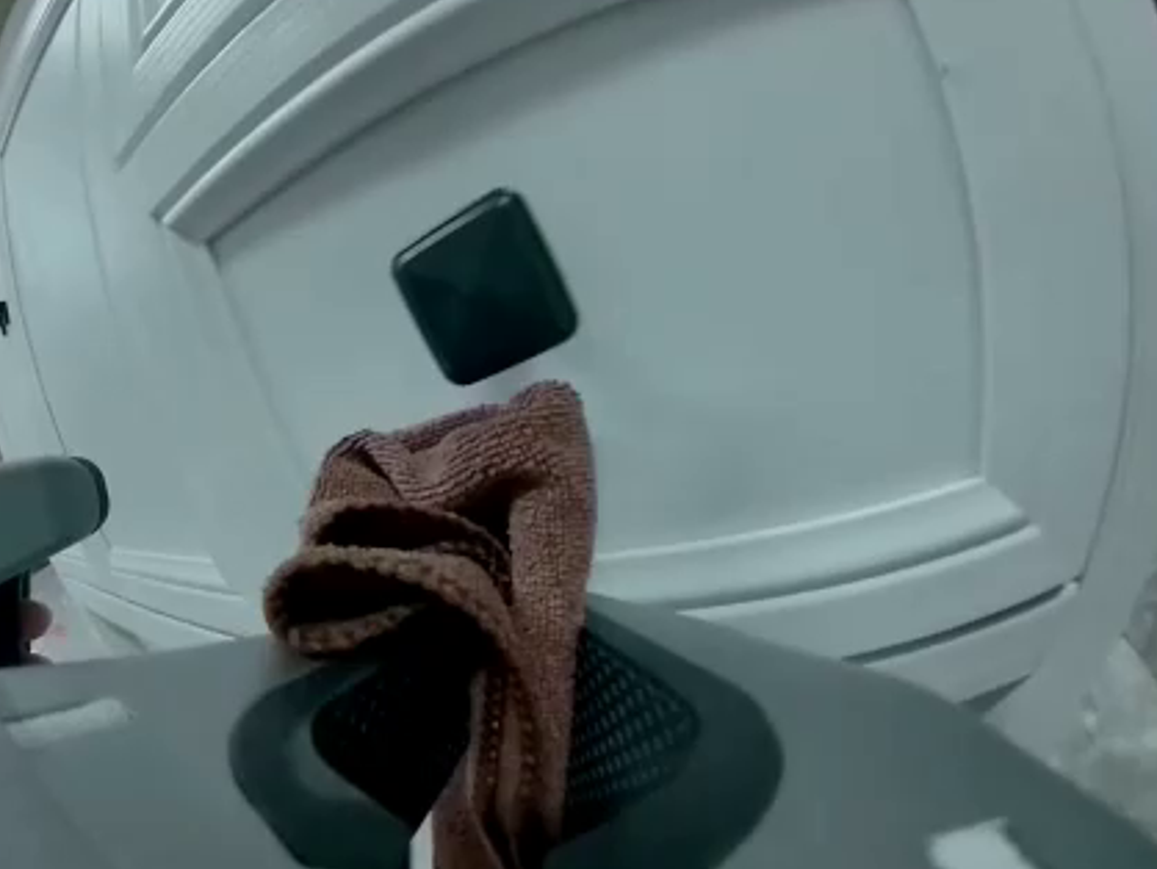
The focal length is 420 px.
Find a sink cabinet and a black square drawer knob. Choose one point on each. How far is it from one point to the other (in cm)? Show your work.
Sink cabinet: pixel (754, 247), depth ≈ 7.5 cm
Black square drawer knob: pixel (485, 286), depth ≈ 7.5 cm
Difference in the image plane ≈ 5.4 cm
Depth difference = 7.5 - 7.5 = 0.0 cm
Distance = √(difference in the image plane² + depth difference²) = √(5.4² + 0.0²) = 5.4 cm
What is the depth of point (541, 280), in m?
0.07
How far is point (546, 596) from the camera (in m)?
0.08
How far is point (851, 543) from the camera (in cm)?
8.3
